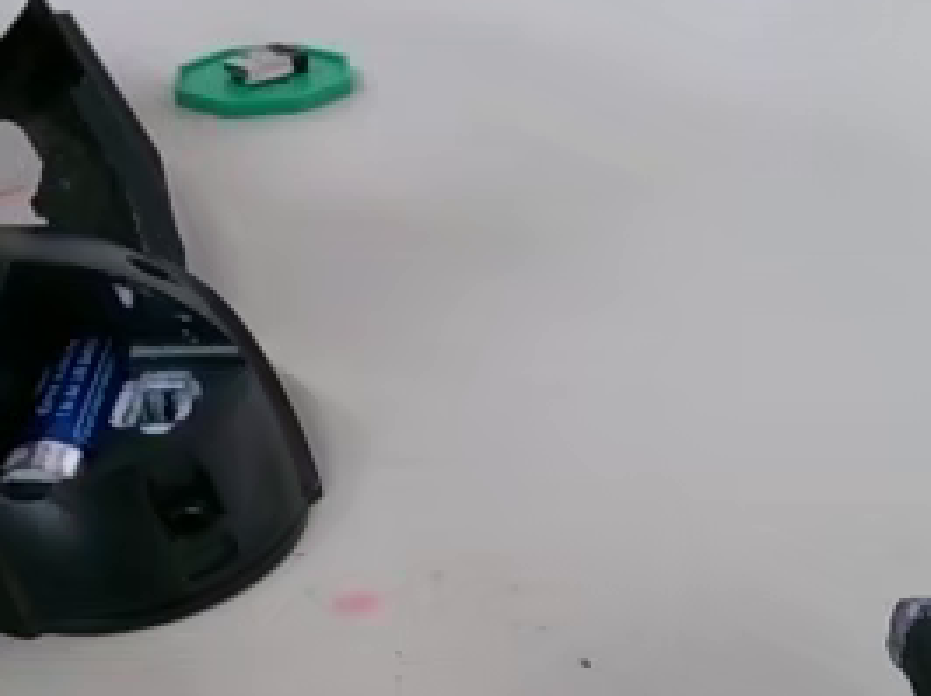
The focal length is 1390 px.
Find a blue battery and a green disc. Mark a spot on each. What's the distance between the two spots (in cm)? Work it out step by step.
Blue battery: at (78, 379), depth ≈ 19.1 cm
Green disc: at (211, 82), depth ≈ 35.5 cm
Difference across the image ≈ 9.6 cm
Depth difference = 35.5 − 19.1 = 16.4 cm
Total distance = √(difference across the image² + depth difference²) = √(9.6² + 16.4²) = 19.0 cm
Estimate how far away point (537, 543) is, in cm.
18.8
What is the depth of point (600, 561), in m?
0.184
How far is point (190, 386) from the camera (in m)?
0.192
